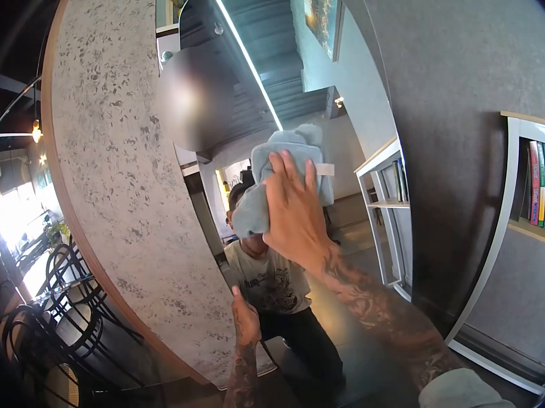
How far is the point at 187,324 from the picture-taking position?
21.32 inches

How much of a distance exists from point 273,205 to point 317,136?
0.143 meters

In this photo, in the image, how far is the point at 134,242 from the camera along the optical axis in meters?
0.428

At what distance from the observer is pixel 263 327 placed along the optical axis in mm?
951

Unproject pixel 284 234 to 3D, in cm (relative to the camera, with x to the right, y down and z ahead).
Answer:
(1.6, 4.2, 28.8)

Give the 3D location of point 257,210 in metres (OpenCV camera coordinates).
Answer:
(-0.020, 0.010, 0.291)

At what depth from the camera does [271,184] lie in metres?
0.301

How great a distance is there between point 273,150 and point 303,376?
0.980 m

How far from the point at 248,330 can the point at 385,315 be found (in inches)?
10.27

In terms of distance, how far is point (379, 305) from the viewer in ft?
0.794

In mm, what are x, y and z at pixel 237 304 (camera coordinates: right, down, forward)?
(-71, 199, 376)

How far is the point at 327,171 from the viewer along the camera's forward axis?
32.7 centimetres

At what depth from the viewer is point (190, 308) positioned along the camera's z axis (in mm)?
535

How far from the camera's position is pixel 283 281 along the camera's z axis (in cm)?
80.3

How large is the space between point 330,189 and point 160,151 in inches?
14.60

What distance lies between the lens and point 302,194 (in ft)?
1.027

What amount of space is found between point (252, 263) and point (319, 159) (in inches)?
22.75
